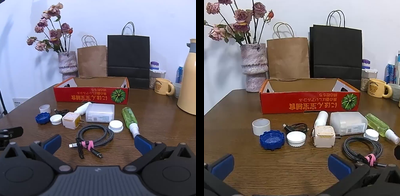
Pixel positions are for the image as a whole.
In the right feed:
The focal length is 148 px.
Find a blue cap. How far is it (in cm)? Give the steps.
Position in the image: (271, 140)
Edges: (259, 140), (284, 140)
Size in the image = 284 - 259 = 25 px
Actual size ≈ 5.3 cm
Depth = focal length * actual size / size in the image = 148 * 5.3 / 25 = 31.4 cm
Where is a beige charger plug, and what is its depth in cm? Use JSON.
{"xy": [324, 138], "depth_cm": 29.1}
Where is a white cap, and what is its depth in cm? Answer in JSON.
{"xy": [296, 138], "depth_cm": 31.0}
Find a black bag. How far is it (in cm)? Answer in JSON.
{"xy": [335, 52], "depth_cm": 60.9}
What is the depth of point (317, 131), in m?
0.30
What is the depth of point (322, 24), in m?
0.65
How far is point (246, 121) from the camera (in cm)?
42.8
